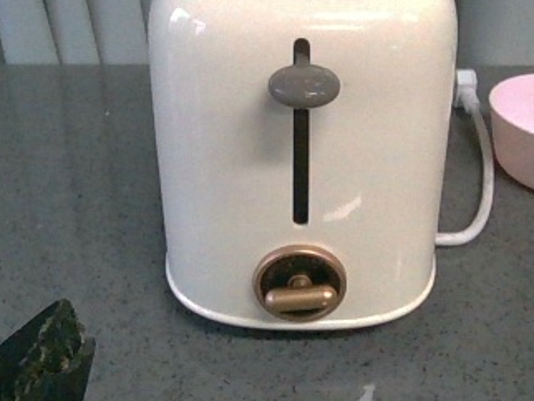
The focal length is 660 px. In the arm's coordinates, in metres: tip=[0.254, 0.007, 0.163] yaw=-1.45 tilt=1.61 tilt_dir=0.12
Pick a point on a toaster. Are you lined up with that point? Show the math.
Toaster: at (305, 128)
Going straight down, the gripper lands: below the image
Offset right in the image ≈ -0.002 m
Offset up in the image ≈ 0.134 m
Image right, in the arm's axes = (cos(yaw), sin(yaw)) = (cos(-1.45), sin(-1.45)) = (0.121, -0.993)
Image up, in the arm's axes = (-sin(yaw), cos(yaw)) = (0.993, 0.121)
Move = offset right × image right + offset up × image up = -0.002 × (0.121, -0.993) + 0.134 × (0.993, 0.121) = (0.133, 0.018) m
New position = tip + move = (0.254, 0.007) + (0.133, 0.018) = (0.387, 0.025) m
Distance to move = √(0.133² + 0.018²) = 0.134 m
Lined up (within 0.02 m)? 0.134 ≥ 0.02, so no
